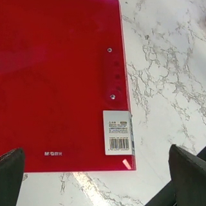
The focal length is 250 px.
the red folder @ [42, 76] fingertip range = 10.6 in
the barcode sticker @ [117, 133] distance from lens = 15.3 in
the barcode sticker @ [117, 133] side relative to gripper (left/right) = right
